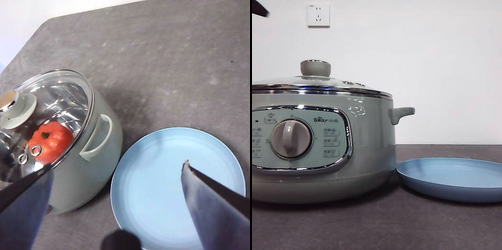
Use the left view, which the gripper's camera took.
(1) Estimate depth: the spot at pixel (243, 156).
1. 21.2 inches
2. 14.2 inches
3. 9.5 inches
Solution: 2
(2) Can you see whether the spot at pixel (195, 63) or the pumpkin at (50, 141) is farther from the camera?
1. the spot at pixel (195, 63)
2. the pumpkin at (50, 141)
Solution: 1
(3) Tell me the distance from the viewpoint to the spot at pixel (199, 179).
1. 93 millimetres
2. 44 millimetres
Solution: 1
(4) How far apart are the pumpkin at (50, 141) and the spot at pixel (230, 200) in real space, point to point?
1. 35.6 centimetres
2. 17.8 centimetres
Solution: 1
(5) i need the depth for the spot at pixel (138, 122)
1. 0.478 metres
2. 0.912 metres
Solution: 1
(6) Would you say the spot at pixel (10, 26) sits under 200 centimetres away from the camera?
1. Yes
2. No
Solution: 1
